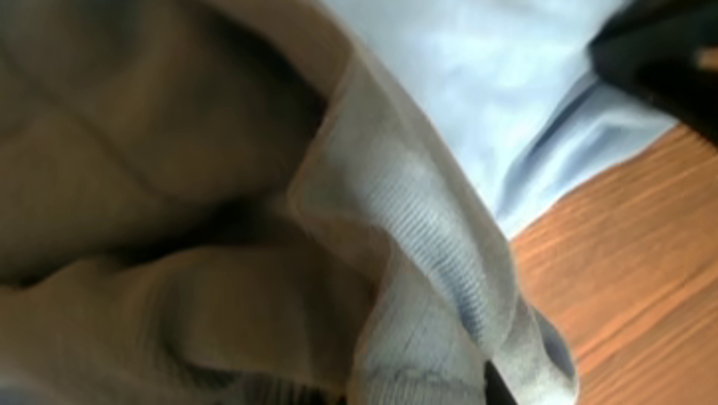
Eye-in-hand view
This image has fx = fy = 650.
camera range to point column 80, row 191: 176 millimeters
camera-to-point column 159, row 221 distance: 177 millimeters
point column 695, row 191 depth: 270 millimeters
